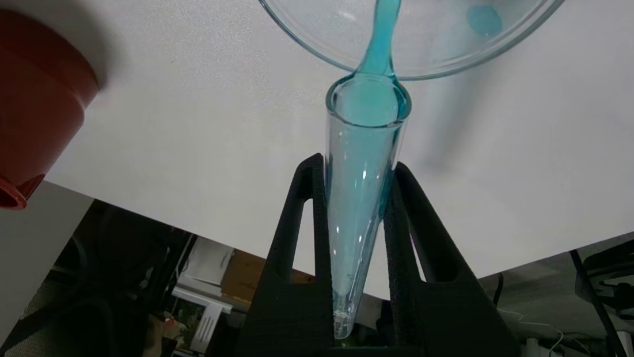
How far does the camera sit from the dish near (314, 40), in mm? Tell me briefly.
Somewhere near 126 mm.
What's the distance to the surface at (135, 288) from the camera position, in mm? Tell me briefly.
The surface at (135, 288) sits about 1321 mm away.
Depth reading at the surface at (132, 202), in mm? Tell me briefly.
I'd say 445 mm.
